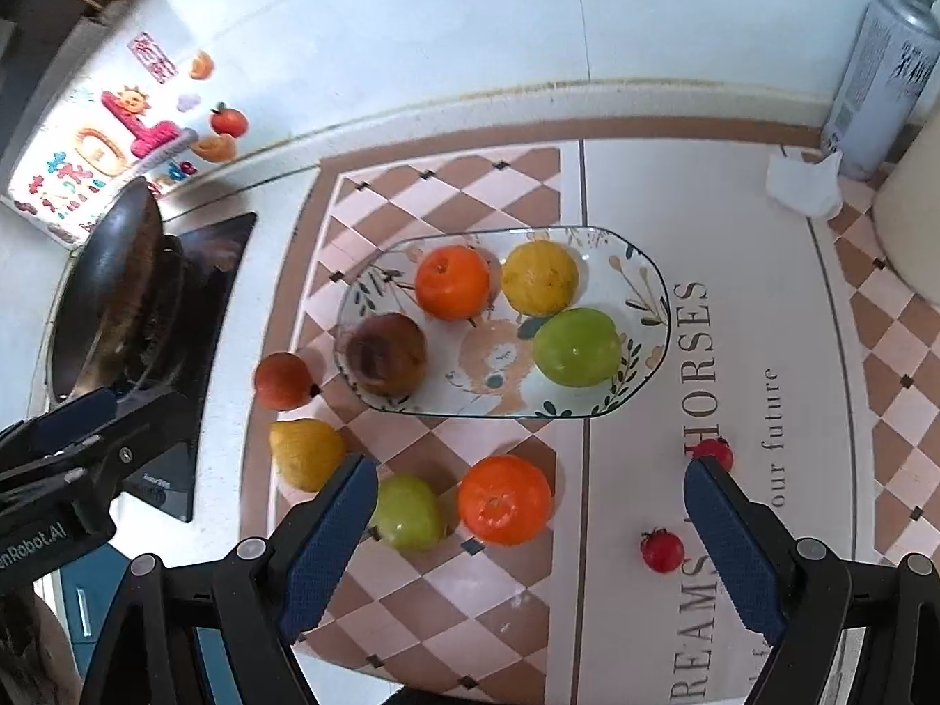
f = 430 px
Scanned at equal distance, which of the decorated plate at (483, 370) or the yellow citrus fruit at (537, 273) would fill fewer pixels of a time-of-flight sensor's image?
The yellow citrus fruit

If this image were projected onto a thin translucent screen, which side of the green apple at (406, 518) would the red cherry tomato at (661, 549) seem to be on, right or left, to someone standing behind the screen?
Left

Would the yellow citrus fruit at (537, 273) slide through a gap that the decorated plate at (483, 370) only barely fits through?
Yes

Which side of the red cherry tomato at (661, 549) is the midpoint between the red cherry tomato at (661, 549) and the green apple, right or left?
Left

